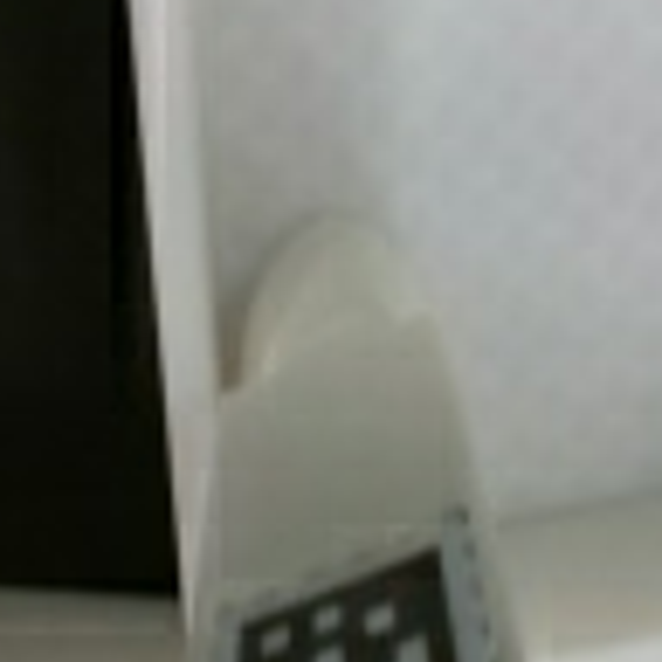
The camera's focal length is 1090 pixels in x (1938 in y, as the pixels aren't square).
Input: depth of the point at <127, 93>
[cm] No need to be exact. Number only.
Output: 17
Input: From the camera, how far is the point at <479, 396> in cm? No need to be exact. Number only.
Output: 19
Input: What is the Euclidean distance between the point at <637, 362> and the point at <479, 396> in cm? No need to be exact. Number only.
Output: 3
